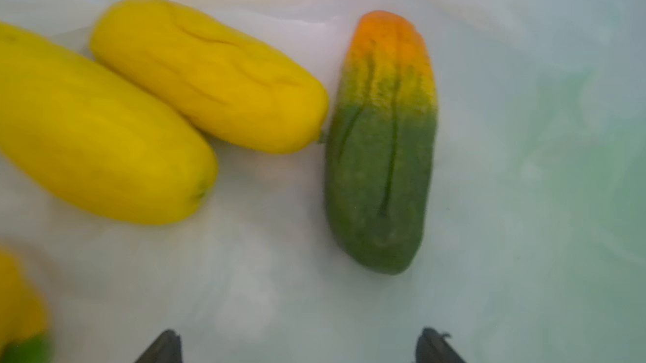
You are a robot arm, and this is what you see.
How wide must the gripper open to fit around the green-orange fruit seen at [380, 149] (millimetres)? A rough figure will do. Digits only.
52
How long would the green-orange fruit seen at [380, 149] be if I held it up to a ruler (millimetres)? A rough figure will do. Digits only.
133
